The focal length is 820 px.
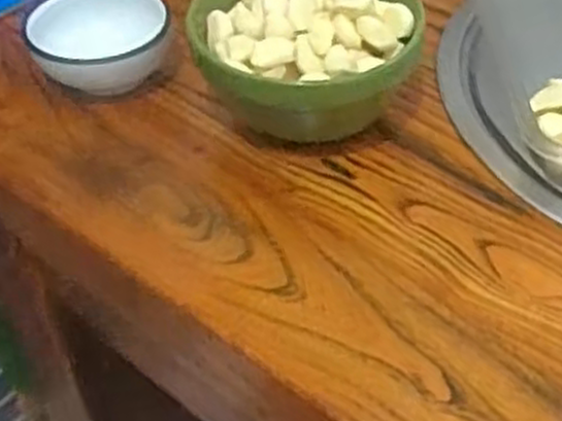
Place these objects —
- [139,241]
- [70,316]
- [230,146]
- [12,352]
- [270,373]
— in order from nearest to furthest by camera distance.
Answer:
[270,373], [139,241], [230,146], [70,316], [12,352]

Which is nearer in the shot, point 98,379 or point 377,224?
point 377,224

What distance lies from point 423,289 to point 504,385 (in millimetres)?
76

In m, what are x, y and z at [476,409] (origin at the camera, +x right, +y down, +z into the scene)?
(0.101, 0.103, 0.415)

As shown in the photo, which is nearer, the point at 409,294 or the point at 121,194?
the point at 409,294

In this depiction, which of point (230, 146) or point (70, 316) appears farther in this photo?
point (70, 316)

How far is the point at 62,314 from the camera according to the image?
71.9cm

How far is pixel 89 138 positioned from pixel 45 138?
0.029m

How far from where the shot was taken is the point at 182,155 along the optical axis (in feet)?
1.843

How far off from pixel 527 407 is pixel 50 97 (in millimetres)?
389

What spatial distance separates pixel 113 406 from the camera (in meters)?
0.748

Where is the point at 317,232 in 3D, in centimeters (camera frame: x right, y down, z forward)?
(2.2, 1.3, 50.8)

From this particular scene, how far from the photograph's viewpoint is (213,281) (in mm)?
482

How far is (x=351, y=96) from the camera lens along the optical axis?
50.0 centimetres

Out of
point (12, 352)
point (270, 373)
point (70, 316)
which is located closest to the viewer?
point (270, 373)

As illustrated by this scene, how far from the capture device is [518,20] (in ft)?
2.178

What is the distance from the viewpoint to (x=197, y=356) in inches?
19.64

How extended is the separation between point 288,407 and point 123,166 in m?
0.205

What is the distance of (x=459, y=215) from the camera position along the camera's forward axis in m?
0.516

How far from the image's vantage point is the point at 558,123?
50.4 cm

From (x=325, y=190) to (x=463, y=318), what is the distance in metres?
0.130

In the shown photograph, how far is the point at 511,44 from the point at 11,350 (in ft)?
2.273

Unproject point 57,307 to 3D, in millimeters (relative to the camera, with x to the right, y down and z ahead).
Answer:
(-189, 83, 719)
